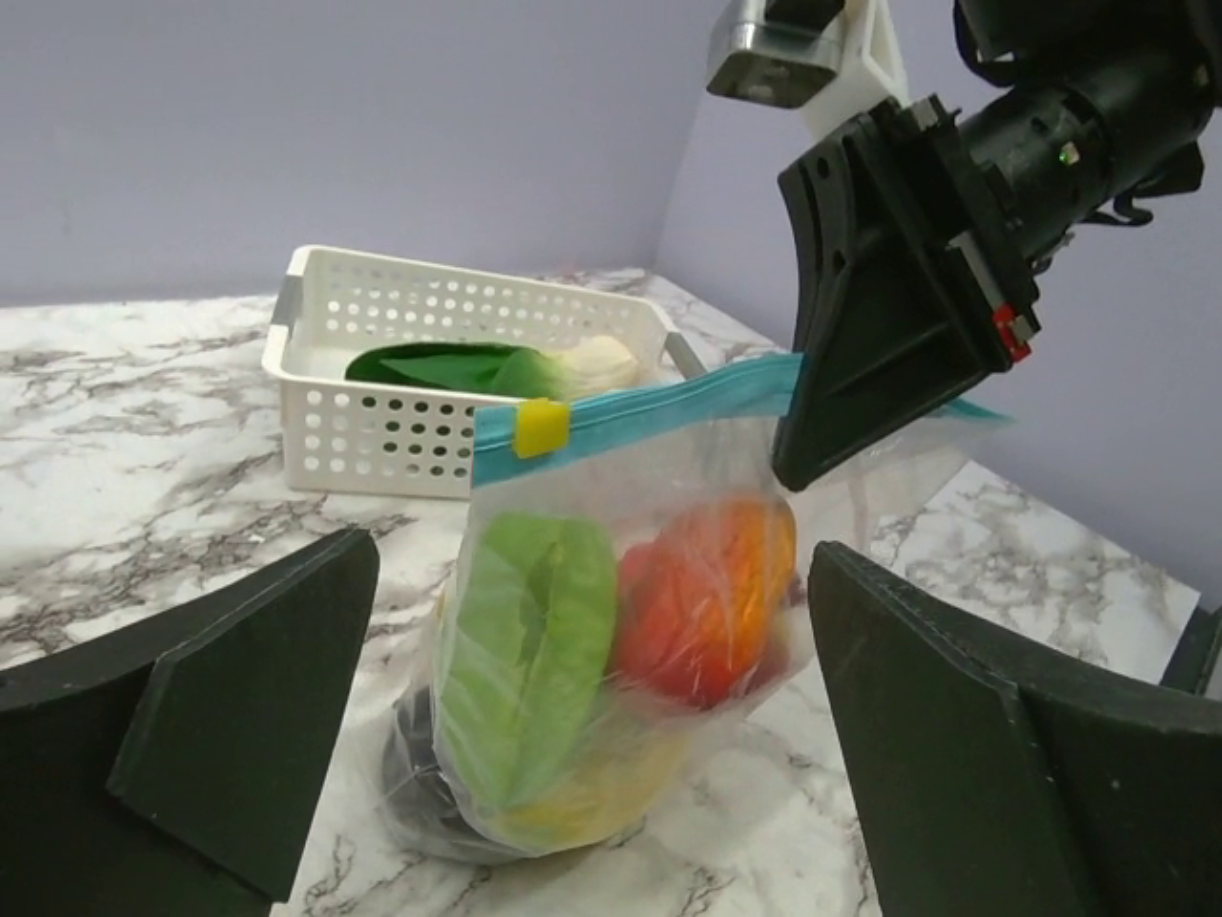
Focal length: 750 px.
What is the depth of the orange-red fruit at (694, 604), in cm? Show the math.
Physical span ≈ 6.8 cm
Endpoints: (664, 696), (731, 497)
Apparent span = √((731 - 664)² + (696 - 497)²) = 210 px
Depth = focal length · physical span / apparent span = 750 · 6.8 / 210 = 24.3 cm
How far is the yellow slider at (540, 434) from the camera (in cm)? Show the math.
Physical span ≈ 1.2 cm
Endpoints: (540, 398), (540, 455)
Apparent span = 455 - 398 = 57 px
Depth = focal length · physical span / apparent span = 750 · 1.2 / 57 = 15.8 cm
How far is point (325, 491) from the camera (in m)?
0.464
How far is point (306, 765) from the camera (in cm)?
11.8
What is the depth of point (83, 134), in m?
0.525
